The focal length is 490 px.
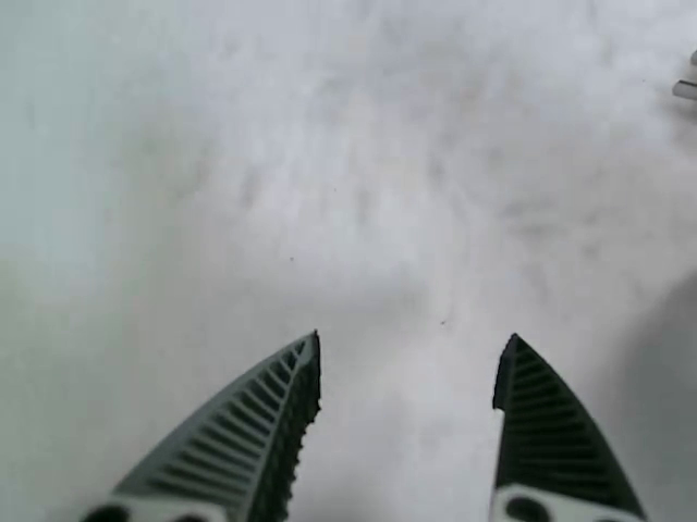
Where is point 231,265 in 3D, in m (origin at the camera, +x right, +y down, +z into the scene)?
(-0.034, 0.004, 0.158)

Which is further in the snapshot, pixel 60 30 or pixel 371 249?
pixel 60 30

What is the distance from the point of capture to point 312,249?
0.154 metres

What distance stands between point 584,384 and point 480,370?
0.092 ft

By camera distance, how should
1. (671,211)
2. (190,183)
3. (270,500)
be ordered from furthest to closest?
1. (190,183)
2. (671,211)
3. (270,500)

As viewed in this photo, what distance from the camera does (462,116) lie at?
15.0 centimetres

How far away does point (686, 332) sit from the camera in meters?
0.135

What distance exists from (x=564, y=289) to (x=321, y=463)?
8.6cm

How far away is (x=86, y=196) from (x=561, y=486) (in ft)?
0.533

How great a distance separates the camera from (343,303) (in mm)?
150

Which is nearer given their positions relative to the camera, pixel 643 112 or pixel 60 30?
pixel 643 112

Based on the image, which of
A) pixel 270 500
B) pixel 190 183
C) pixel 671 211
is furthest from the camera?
pixel 190 183

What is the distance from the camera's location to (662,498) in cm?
13.3

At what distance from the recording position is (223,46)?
167mm

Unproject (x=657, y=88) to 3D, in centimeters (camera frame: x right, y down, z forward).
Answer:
(9.1, -4.7, 14.1)

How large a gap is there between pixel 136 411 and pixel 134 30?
12.9 cm

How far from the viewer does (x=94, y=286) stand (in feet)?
0.545

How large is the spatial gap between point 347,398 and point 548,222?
77mm

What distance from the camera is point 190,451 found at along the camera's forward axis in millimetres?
88

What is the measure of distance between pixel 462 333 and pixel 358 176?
57 mm

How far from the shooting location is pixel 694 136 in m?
0.138

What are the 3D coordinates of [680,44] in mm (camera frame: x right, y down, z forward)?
(98, -60, 141)

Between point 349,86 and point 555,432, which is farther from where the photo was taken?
point 349,86
